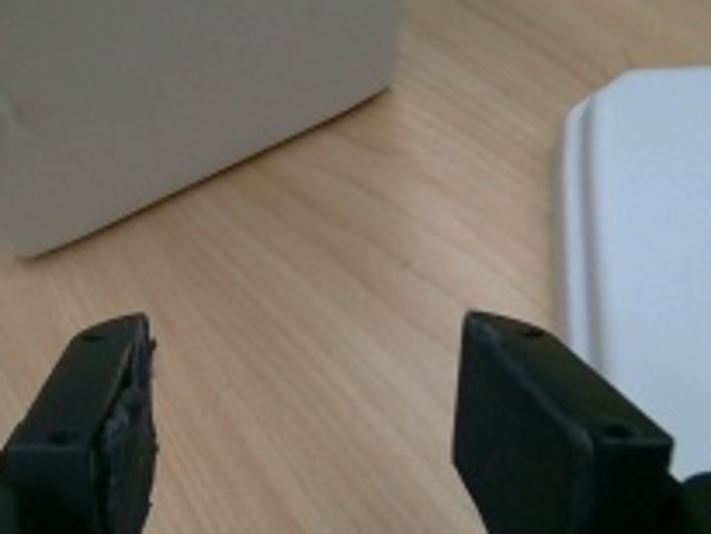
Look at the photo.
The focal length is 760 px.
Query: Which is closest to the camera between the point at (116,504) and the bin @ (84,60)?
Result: The point at (116,504)
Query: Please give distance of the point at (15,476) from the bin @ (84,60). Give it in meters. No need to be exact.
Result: About 0.15 m
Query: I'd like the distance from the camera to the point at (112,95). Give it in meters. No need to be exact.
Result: About 0.21 m
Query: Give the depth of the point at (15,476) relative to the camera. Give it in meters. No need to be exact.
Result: About 0.07 m
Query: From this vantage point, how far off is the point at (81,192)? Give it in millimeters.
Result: About 231 mm
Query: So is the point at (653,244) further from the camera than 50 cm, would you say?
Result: No
